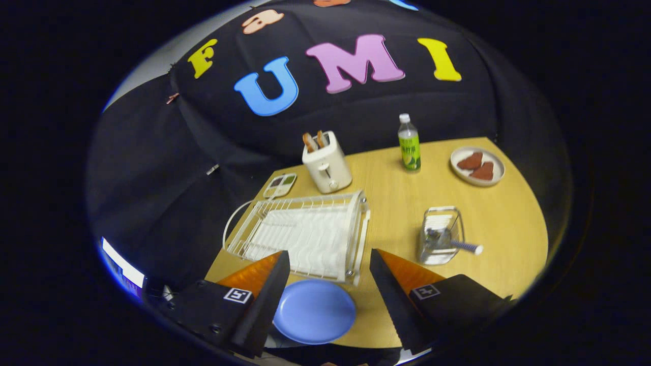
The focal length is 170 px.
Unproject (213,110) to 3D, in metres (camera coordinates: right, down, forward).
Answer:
(-0.675, -0.530, 0.679)

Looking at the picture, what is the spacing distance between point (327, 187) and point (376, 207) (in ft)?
0.610

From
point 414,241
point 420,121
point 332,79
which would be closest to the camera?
point 414,241

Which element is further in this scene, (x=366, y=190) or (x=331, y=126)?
(x=331, y=126)

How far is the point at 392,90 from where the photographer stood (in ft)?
1.745

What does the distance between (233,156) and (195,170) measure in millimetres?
273

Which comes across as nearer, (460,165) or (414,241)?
(414,241)

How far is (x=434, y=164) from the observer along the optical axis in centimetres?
48.2

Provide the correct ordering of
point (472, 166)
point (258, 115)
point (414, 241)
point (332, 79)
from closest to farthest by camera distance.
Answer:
point (414, 241)
point (472, 166)
point (332, 79)
point (258, 115)

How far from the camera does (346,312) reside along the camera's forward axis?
232 mm

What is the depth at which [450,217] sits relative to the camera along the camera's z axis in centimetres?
26.3

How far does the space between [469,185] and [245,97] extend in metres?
1.003

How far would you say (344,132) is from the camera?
0.718 m

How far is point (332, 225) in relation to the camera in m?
0.436

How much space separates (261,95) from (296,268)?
813 mm

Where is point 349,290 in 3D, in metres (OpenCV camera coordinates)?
(0.041, 0.242, 0.289)

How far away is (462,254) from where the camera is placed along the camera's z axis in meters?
0.236

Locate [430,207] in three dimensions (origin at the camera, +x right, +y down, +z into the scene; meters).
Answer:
(0.258, 0.053, 0.370)

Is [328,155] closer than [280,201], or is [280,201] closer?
[328,155]

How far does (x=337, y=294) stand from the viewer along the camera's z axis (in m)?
0.272

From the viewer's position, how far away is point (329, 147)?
49.6cm

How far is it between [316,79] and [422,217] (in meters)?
0.695

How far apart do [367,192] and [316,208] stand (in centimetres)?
16.7
